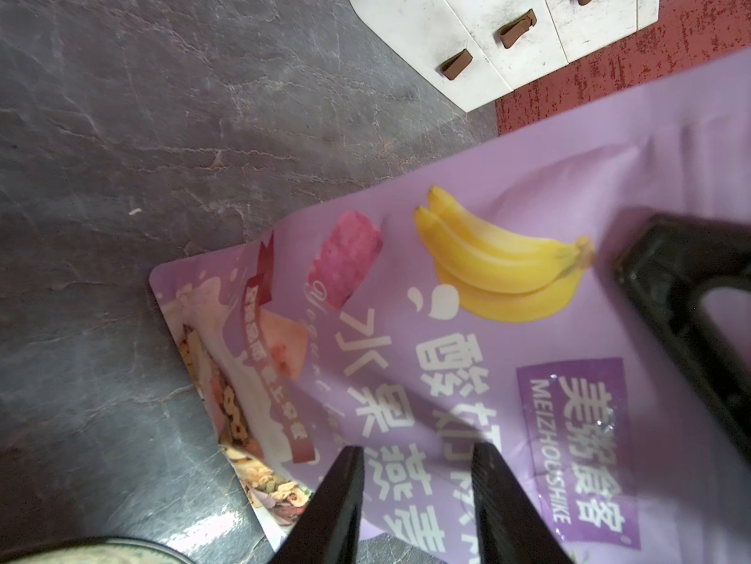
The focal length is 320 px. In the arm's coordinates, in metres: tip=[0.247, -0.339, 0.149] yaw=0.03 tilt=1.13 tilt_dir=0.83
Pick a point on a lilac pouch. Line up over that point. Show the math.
Lilac pouch: pixel (426, 322)
Where the gripper would land: (418, 459)
Gap right in the picture ≈ -0.014 m, ignoring height (the point only appears right of the landing spot because of the viewpoint)
Gap up in the picture ≈ 0.036 m
Picture right, in the arm's axes = (cos(yaw), sin(yaw)) = (cos(0.03), sin(0.03)) = (1.000, 0.030)
Picture up, in the arm's axes = (-sin(yaw), cos(yaw)) = (-0.030, 1.000)
Move = gap right × picture right + gap up × picture up = -0.014 × (1.000, 0.030) + 0.036 × (-0.030, 1.000) = (-0.015, 0.036) m
New position = tip + move = (0.247, -0.339) + (-0.015, 0.036) = (0.232, -0.303) m
Distance to move = √((-0.015)² + 0.036²) = 0.039 m
Already lined up (within 0.02 m)? 0.039 ≥ 0.02, so no
